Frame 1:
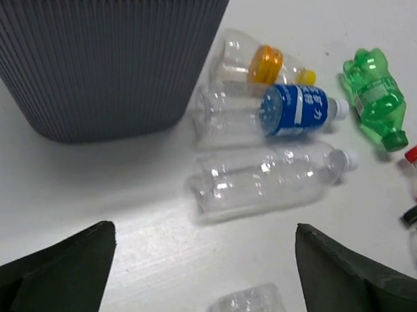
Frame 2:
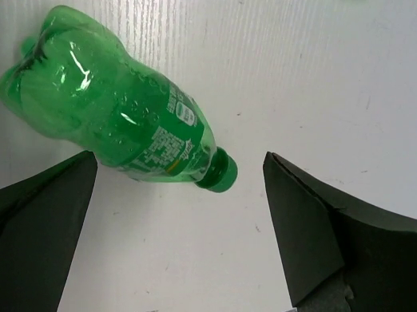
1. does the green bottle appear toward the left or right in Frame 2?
Left
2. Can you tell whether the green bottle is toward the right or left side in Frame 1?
Right
